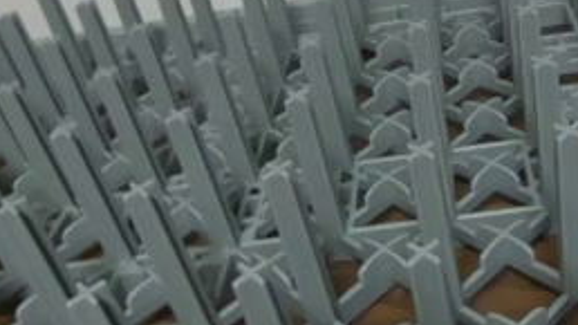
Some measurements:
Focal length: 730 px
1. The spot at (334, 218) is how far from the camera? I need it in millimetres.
341
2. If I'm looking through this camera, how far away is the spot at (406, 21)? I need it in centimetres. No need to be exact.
51
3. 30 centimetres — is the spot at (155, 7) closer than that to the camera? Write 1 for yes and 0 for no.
0
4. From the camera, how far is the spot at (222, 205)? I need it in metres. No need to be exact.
0.34
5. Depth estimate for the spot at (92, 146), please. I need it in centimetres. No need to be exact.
46
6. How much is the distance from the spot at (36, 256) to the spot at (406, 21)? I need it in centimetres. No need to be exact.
31
